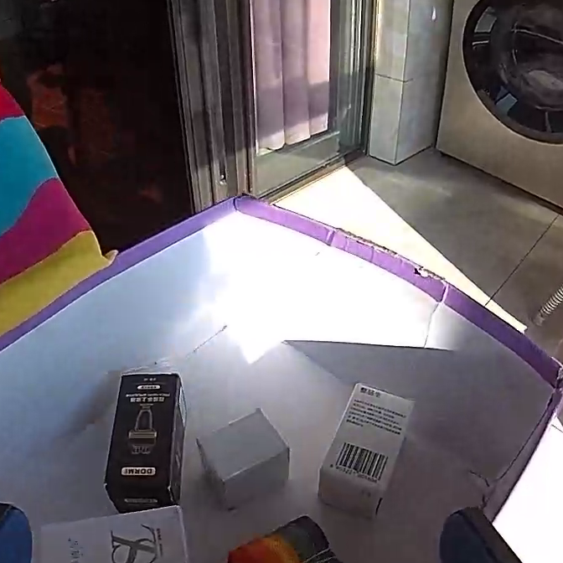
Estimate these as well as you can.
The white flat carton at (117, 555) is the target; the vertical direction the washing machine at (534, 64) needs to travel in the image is down.
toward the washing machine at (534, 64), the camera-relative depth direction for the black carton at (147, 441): farther
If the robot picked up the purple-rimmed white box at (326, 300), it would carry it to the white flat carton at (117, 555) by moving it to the left in the frame.
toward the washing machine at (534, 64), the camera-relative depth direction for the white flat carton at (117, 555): farther
